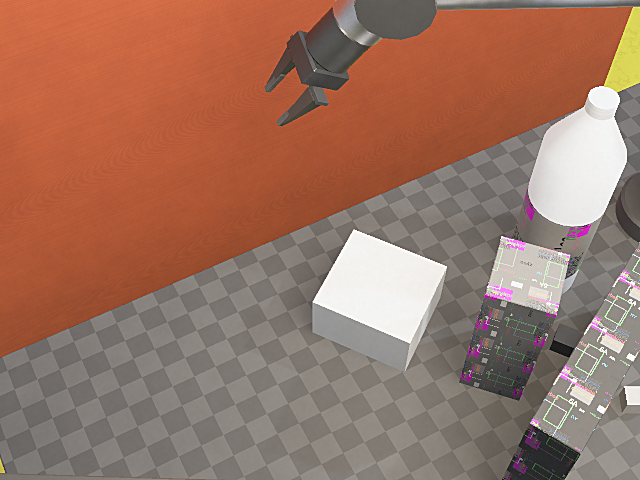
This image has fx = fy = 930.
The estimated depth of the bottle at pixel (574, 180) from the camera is 37.3 inches.
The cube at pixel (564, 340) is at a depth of 42.4 inches.
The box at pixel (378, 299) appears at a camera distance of 41.4 inches.
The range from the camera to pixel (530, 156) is 49.8 inches.
